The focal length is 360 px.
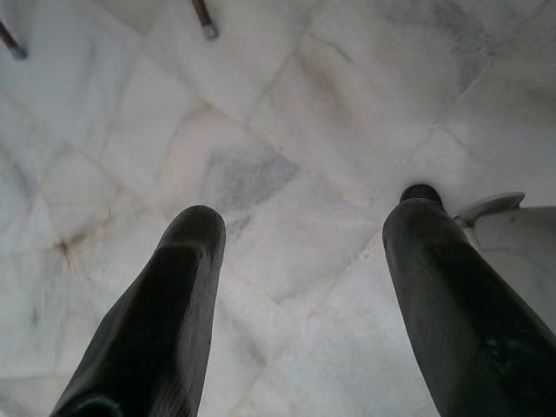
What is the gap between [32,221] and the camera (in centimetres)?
79.7

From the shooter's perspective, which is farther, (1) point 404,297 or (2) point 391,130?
(2) point 391,130

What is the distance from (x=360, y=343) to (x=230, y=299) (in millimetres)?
252

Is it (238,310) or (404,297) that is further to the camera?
(238,310)

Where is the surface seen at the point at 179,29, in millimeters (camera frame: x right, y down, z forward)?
(-184, -337, 655)

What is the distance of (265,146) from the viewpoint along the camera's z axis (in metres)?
0.628

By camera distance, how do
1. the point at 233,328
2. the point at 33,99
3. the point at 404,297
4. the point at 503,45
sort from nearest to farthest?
the point at 404,297 → the point at 503,45 → the point at 233,328 → the point at 33,99

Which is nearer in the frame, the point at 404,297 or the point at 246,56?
the point at 404,297

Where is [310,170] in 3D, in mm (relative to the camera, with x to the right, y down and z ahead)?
(55, -69, 614)

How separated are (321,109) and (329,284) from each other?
30.4cm

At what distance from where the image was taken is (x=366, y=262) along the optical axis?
0.609 m

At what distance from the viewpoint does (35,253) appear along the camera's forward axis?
805 millimetres

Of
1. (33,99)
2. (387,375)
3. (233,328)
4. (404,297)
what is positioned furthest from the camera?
(33,99)

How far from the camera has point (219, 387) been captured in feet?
2.324

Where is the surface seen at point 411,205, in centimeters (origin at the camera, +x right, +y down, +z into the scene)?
(3.6, -0.1, 9.7)

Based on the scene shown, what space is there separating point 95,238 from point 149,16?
0.457 metres

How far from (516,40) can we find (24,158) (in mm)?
963

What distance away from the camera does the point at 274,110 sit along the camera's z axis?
615mm

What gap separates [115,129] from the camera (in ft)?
2.304

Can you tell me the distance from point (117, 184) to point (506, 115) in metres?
0.702

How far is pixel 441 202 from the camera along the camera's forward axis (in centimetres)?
57.0

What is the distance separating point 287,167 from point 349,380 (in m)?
0.398

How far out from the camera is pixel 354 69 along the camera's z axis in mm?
584
